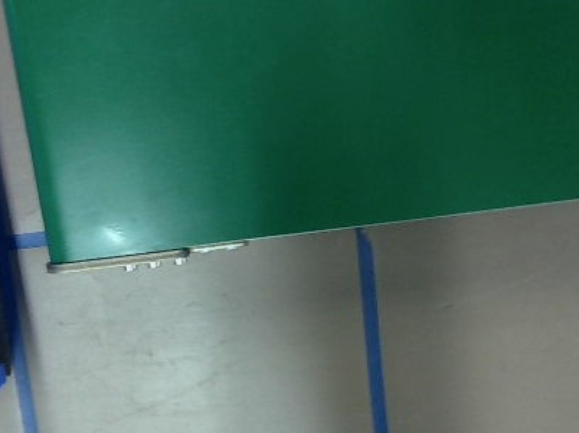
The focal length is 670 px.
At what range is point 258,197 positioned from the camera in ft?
1.210

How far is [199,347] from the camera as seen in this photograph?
44.6cm

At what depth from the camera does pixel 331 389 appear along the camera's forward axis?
0.453m

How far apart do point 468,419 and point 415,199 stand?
7.11 inches

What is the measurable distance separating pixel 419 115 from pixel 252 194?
0.328 ft

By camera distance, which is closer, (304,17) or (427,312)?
(304,17)

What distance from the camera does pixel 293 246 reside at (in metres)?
0.443

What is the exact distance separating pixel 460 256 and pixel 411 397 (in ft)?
0.335

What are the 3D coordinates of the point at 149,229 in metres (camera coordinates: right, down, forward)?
(-0.078, 0.007, 0.367)

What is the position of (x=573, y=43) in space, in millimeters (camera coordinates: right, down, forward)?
(151, -92, 371)

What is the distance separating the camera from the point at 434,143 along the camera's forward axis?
0.371 meters

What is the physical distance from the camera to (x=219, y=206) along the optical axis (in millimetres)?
368

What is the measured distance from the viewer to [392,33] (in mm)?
366

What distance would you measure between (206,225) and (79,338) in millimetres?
143

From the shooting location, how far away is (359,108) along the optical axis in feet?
1.208

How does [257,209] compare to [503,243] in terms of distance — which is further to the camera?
[503,243]

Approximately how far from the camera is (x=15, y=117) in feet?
1.398

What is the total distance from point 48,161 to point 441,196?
21.7 centimetres

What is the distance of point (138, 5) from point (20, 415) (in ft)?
0.929

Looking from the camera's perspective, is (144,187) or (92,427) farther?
(92,427)

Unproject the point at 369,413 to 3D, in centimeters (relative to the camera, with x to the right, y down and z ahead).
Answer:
(5.5, 13.6, 45.6)
